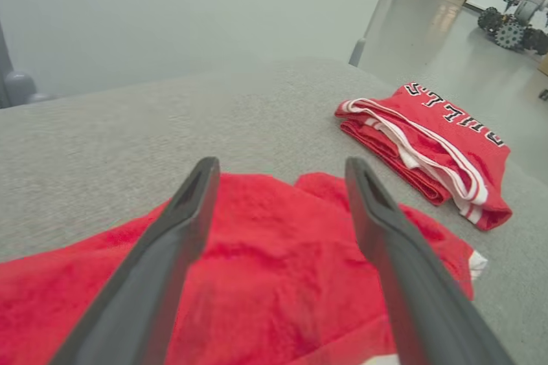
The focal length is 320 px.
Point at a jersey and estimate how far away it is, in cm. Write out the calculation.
Location: (427, 141)
Edge pixels: (369, 98), (501, 196)
Size in the image = sqrt((501 - 369)^2 + (196 - 98)^2) = 164 px
Actual size ≈ 16.1 cm
Depth = focal length * actual size / size in the image = 320 * 16.1 / 164 = 31.4 cm
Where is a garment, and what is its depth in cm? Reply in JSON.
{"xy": [273, 265], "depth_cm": 16.9}
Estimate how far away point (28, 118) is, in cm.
26.7
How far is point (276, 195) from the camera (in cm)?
19.8
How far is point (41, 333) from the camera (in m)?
0.12
